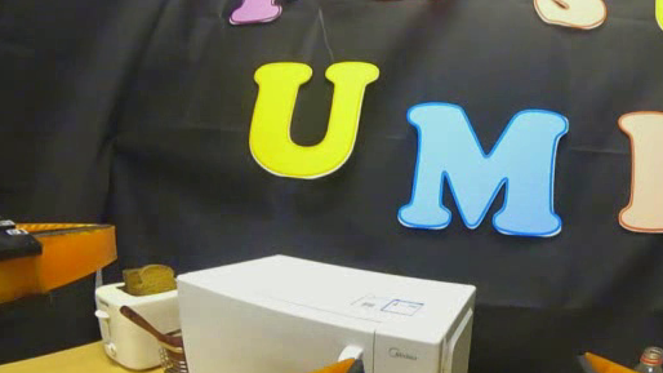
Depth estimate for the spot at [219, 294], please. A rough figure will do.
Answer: About 0.54 m.
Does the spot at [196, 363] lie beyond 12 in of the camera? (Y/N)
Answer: Y.
